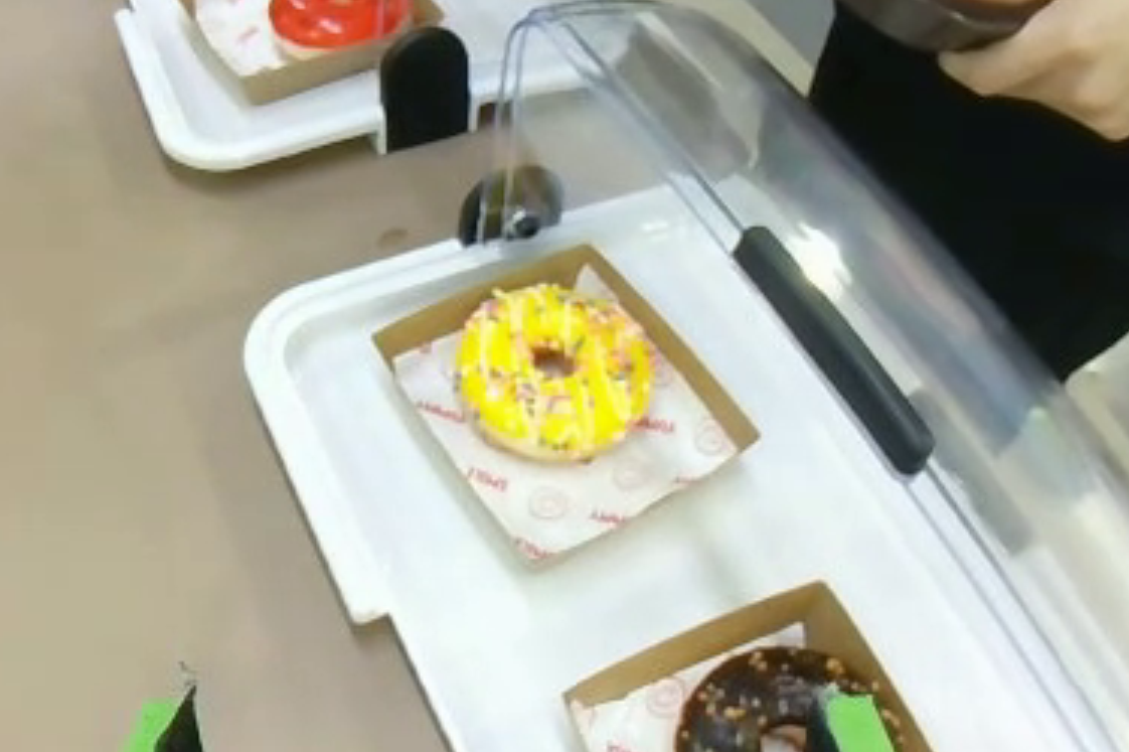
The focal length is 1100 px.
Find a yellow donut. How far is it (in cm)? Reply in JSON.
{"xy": [550, 363], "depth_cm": 51.2}
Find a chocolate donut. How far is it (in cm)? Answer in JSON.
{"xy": [759, 696], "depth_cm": 42.1}
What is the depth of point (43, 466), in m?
0.50
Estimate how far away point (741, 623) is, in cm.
44.1
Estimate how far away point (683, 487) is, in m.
0.50
